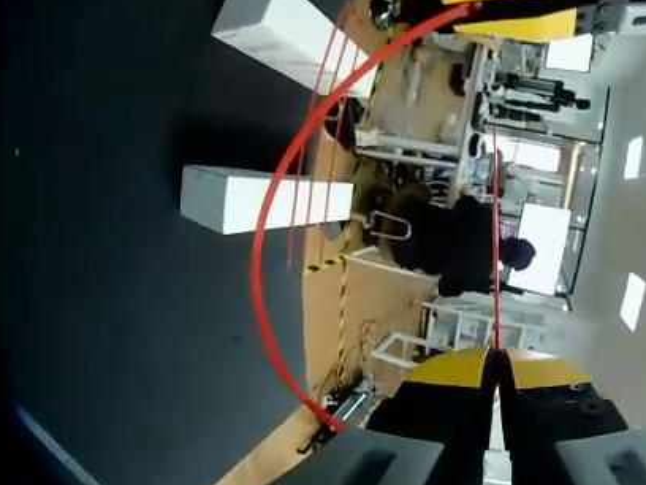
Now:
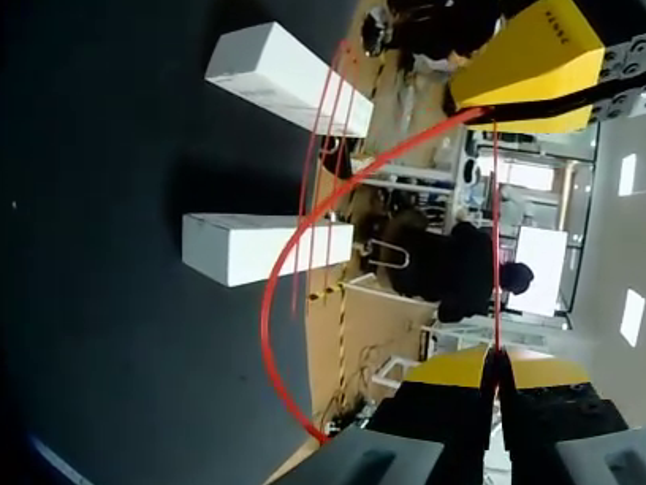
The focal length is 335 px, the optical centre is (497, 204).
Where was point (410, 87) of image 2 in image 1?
[417, 63]
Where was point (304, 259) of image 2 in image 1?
[301, 217]
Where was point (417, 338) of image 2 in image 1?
[417, 314]
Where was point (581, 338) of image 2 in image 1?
[582, 320]
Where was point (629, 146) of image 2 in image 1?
[635, 129]
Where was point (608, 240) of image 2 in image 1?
[612, 223]
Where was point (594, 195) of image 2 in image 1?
[600, 178]
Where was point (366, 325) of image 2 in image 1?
[367, 299]
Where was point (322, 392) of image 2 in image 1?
[320, 365]
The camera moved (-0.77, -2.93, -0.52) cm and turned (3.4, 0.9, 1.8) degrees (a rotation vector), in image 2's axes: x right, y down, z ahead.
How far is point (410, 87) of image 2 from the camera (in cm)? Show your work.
In image 1: (417, 63)
Lens distortion: too large to triangulate
Depth by eye: about 272.5 cm
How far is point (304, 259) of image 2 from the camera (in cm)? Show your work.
In image 1: (301, 217)
Lens distortion: too large to triangulate
Depth by eye: about 40.2 cm
